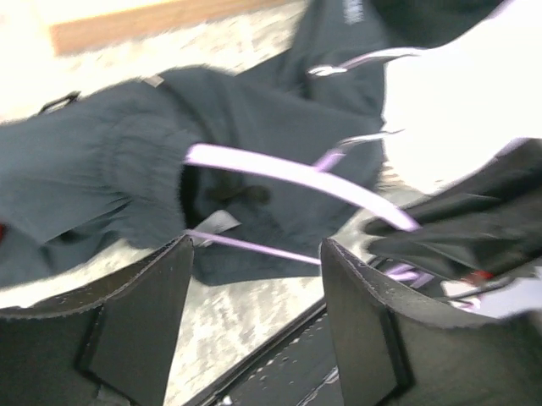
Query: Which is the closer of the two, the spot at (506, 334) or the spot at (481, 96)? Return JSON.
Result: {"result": "spot at (506, 334)"}
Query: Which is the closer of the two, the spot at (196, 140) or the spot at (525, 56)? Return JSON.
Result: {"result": "spot at (196, 140)"}
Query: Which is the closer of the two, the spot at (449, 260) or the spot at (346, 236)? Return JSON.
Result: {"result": "spot at (449, 260)"}
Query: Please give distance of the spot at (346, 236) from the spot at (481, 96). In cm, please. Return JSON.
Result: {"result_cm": 32.7}
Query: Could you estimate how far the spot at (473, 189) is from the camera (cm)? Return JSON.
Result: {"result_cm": 22.2}
